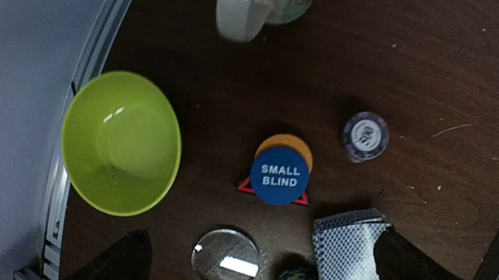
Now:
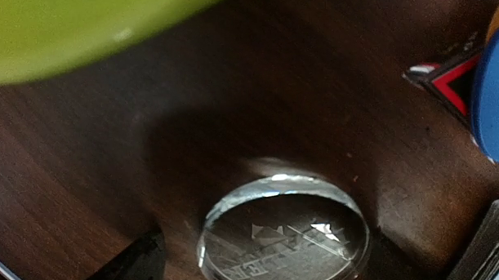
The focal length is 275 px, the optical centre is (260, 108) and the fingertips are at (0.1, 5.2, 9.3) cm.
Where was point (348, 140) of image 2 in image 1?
[226, 214]
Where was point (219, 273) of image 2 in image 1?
[201, 275]
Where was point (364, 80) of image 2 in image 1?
[221, 194]
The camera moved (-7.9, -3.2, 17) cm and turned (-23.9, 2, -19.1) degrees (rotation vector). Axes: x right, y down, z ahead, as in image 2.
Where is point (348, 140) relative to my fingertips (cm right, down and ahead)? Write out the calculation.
Match in image 1: (226, 214)
Lens distortion: small
Without the rotation = (226, 214) rotated by (23.9, -2, 19.1) degrees = (206, 79)
Disparity in x = 206 - 348 = -142 px
Pixels from centre = 206 - 260 = -54 px
Depth = (focal length * move right - pixels from centre * move ahead) / disparity = (275 * (-7.9) - (-54) * 17) / (-142) = (-2172.5 - (-918)) / (-142) = -1254.5 / (-142) = 8.8 cm
Right of the camera = (x - centre x) * depth / focal length = (348 - 260) * 8.8 / 275 = 2.8 cm
Down from the camera = (y - centre y) * depth / focal length = (140 - 108) * 8.8 / 275 = 1.0 cm
From the fingertips = (right, down, depth) - fingertips = (2.8, 1.0, 8.8) - (0.1, 5.2, 9.3) = (2.7, -4.2, -0.5) cm
Between the fingers? no
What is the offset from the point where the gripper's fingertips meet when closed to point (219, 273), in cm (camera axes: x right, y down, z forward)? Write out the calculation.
Match in image 1: (201, 275)
Lens distortion: too large to triangulate
Depth ~ 8.7 cm
Right of the camera ~ -1.5 cm
Down from the camera ~ 6.0 cm
From the fingertips = (right, down, depth) - fingertips = (-1.5, 6.0, 8.7) - (0.1, 5.2, 9.3) = (-1.6, 0.8, -0.6) cm
Between the fingers? yes
